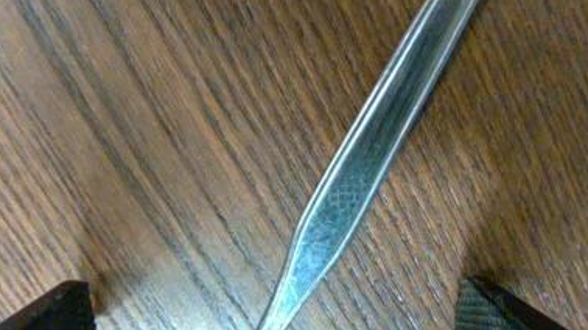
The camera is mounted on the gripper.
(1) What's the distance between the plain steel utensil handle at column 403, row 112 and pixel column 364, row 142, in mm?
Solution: I'd say 9 millimetres.
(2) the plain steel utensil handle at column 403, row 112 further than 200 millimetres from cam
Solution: No
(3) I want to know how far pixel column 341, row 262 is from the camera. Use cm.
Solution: The depth is 10.0 centimetres.
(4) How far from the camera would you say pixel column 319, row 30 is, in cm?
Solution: Somewhere near 8.6 centimetres.
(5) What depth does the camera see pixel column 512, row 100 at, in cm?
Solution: Looks like 9.0 centimetres.
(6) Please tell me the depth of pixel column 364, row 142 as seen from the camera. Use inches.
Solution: Somewhere near 3.6 inches.
